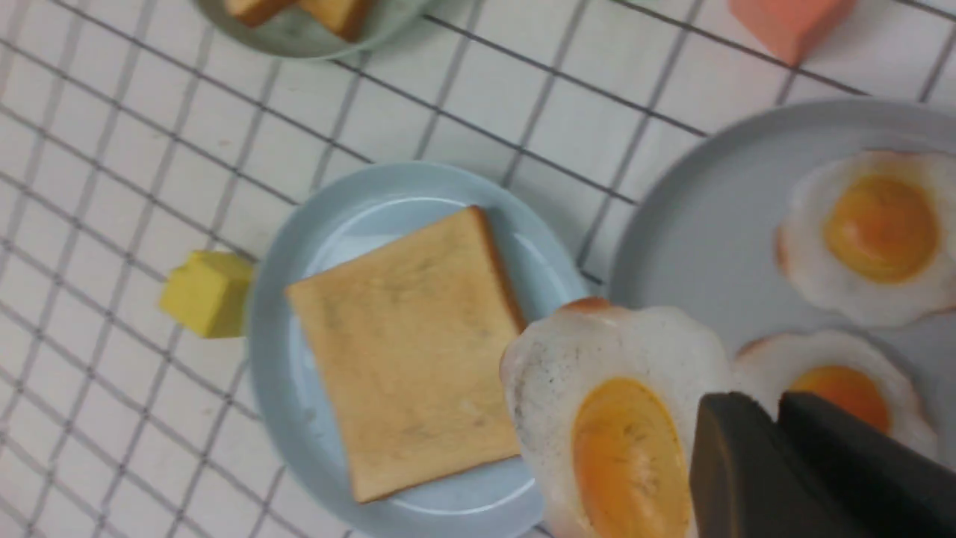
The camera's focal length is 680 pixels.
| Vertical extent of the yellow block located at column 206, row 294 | 3.6cm |
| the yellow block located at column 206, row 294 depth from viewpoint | 34.5cm |
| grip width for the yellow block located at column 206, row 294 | 4.1cm |
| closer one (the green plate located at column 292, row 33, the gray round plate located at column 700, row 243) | the gray round plate |
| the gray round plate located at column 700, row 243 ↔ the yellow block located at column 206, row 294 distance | 24.2cm |
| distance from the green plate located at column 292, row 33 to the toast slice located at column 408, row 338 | 17.5cm |
